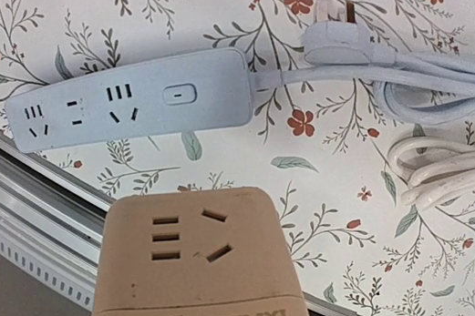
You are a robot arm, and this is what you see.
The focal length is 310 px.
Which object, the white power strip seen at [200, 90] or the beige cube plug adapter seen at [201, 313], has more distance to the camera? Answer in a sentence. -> Of the white power strip seen at [200, 90] and the beige cube plug adapter seen at [201, 313], the camera is farther from the white power strip.
